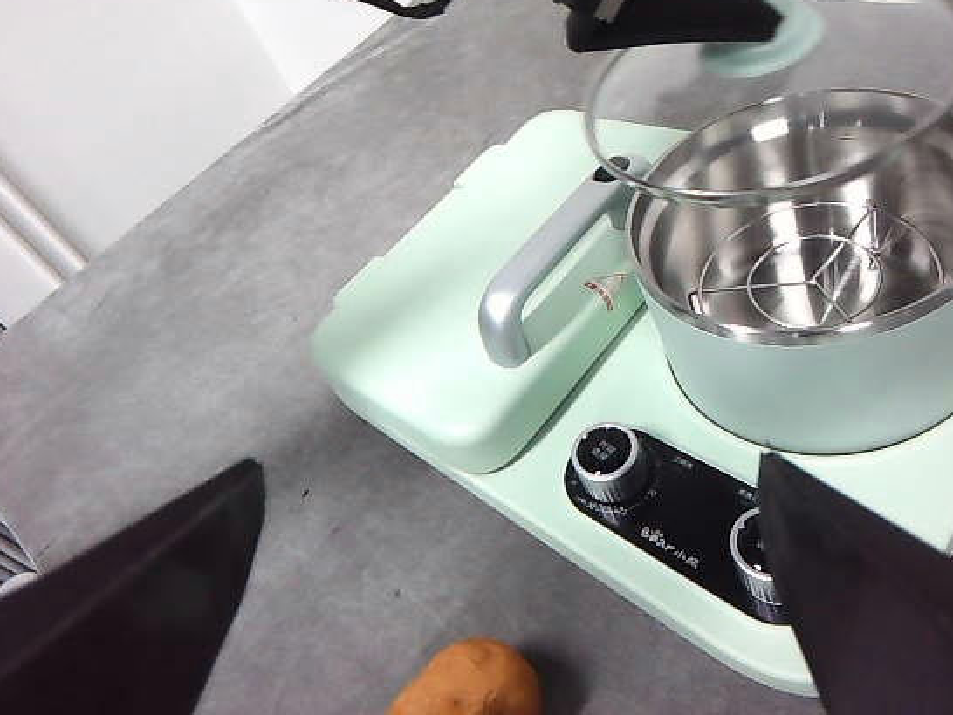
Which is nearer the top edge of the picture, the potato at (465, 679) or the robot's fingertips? The robot's fingertips.
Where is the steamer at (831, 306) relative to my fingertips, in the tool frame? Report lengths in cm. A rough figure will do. right: 15; down: 7; forward: 24
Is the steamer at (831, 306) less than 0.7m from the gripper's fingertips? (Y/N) Y.
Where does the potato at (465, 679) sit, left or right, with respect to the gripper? left
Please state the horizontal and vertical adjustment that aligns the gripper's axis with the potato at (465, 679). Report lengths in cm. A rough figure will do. left: 2; down: 21
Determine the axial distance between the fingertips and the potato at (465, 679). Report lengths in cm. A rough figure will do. 16
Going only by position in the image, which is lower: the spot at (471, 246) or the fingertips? The fingertips.
